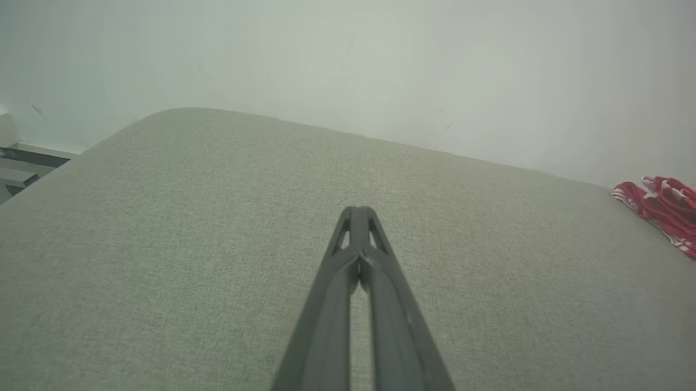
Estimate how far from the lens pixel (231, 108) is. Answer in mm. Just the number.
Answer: 637
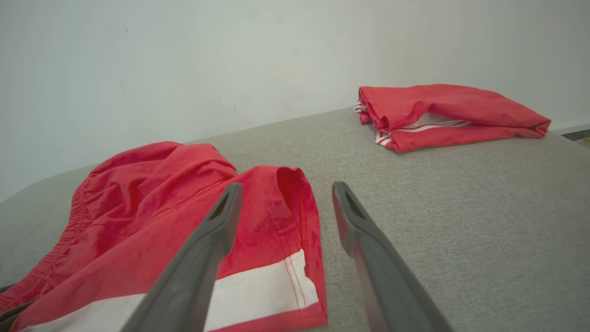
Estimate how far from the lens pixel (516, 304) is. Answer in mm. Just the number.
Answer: 137
